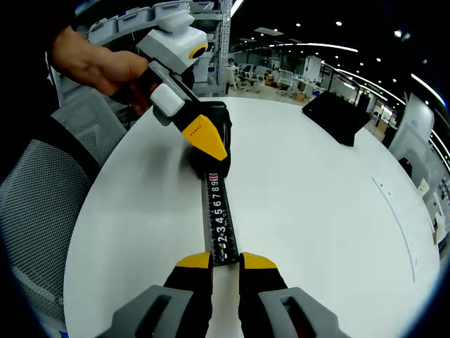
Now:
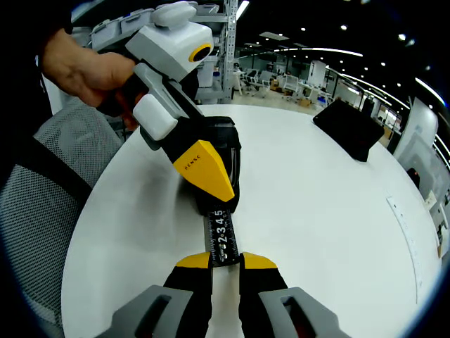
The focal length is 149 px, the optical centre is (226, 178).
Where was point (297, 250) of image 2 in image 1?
[283, 210]
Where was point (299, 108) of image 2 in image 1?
[293, 102]
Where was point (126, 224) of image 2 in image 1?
[134, 193]
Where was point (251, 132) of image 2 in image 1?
[243, 119]
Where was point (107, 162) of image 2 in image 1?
[113, 147]
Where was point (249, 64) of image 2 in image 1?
[244, 59]
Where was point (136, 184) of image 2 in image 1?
[142, 161]
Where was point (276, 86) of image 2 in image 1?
[271, 81]
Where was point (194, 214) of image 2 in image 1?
[194, 181]
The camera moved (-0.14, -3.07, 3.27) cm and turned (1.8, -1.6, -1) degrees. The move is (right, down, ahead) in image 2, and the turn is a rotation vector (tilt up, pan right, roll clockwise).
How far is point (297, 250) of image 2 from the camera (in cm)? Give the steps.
Same point in image 1: (283, 210)
Lens distortion: too large to triangulate
Depth by eye ≈ 13.2 cm
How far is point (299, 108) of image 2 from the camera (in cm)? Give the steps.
Same point in image 1: (293, 102)
Lens distortion: too large to triangulate
Depth by eye ≈ 303.1 cm
